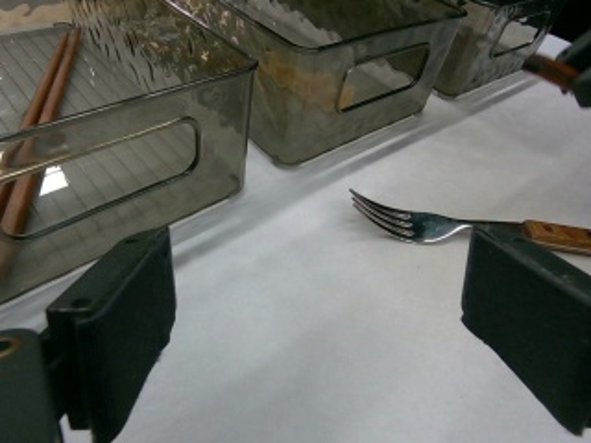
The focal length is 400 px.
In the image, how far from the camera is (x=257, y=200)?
22.7 centimetres

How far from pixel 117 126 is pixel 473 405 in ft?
0.58

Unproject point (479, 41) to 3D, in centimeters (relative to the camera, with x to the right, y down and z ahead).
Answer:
(14.1, -13.8, 30.8)

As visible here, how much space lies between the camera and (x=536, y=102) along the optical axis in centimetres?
36.8

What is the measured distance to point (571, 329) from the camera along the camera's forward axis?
7.0cm

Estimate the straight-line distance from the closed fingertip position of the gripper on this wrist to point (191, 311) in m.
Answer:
0.09

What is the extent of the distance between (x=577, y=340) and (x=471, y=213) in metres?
0.19

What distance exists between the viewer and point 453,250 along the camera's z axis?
0.22 m

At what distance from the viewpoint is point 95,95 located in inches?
10.69

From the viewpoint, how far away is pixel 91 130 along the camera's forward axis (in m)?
0.14

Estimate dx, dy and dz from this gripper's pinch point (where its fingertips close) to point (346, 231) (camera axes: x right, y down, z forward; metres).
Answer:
(0.020, -0.001, 0.108)

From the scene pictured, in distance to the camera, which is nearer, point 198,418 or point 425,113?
point 198,418

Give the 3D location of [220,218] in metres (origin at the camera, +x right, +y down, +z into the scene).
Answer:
(-0.040, -0.002, 0.214)

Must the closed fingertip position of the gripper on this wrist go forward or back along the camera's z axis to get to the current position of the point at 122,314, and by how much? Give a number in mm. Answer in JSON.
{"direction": "back", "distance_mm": 45}

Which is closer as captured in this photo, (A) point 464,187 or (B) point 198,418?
(B) point 198,418

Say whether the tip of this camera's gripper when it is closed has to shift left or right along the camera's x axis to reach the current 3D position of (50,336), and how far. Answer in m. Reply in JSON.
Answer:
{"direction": "left", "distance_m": 0.047}

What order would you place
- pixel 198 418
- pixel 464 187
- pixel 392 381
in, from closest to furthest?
pixel 198 418 → pixel 392 381 → pixel 464 187

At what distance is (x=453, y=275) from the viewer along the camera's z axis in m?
0.21

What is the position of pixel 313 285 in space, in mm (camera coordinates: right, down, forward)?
(8, 31, 193)

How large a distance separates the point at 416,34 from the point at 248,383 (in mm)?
218

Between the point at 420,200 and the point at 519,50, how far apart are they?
234mm

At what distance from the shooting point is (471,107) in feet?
1.12

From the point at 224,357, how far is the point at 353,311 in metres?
0.06

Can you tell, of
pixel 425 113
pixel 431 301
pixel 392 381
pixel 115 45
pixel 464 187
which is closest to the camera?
pixel 392 381

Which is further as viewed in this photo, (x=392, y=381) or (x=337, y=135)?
(x=337, y=135)

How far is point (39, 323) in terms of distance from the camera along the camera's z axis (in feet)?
0.53

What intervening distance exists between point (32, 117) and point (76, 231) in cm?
12.0
